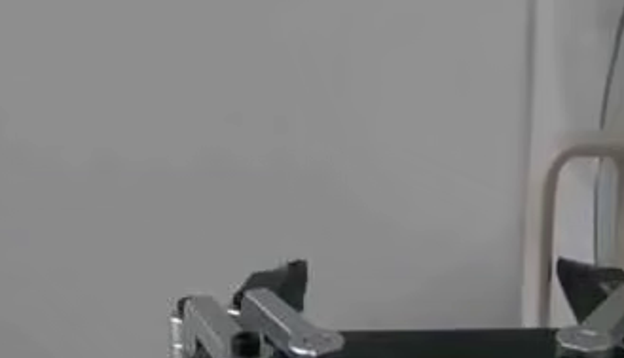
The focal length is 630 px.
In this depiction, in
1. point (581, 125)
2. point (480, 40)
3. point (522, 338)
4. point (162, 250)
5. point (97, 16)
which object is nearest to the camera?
point (522, 338)

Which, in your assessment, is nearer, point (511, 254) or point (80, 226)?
point (511, 254)

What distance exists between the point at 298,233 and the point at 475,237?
0.608ft

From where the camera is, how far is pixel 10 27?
25.95 inches

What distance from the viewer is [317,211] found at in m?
0.67

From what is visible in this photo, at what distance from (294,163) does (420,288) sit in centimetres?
18.7

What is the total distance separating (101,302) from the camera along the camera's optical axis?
73.3 centimetres

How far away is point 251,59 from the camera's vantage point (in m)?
0.64

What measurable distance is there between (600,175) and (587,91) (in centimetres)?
7.6

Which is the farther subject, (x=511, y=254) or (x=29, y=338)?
(x=29, y=338)

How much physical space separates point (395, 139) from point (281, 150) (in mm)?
118

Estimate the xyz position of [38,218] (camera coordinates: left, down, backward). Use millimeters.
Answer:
(288, 40, -717)

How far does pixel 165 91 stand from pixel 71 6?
125 mm

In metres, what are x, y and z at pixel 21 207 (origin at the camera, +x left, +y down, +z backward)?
(0.305, 0.028, -0.716)

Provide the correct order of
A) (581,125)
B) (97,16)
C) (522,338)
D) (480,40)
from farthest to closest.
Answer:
(97,16) > (480,40) > (581,125) > (522,338)

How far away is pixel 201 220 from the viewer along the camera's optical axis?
0.69 meters

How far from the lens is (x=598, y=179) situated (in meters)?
0.35

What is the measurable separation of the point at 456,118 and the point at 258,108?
201 millimetres

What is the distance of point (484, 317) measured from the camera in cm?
65.8

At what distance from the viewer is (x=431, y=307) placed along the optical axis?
666mm

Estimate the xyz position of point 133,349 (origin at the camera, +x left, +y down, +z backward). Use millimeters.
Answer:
(193, 187, -742)

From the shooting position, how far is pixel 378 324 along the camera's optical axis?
68.3cm
